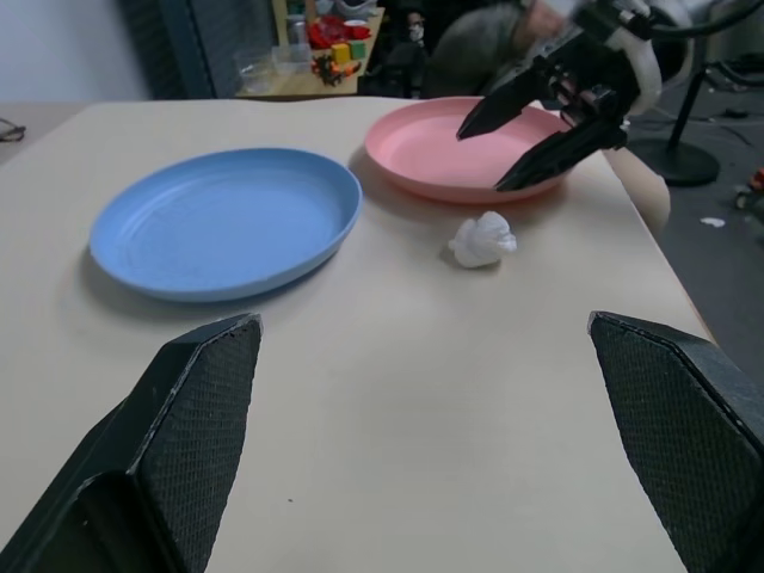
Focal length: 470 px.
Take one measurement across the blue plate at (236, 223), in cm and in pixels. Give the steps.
Real size: about 18.4 cm
Endpoints: (90, 253), (361, 198)
Size in pixels = sqrt((361 - 90)^2 + (253 - 198)^2) = 277 px
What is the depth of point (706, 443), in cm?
6.6
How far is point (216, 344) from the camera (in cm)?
7.8
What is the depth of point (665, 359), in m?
0.076
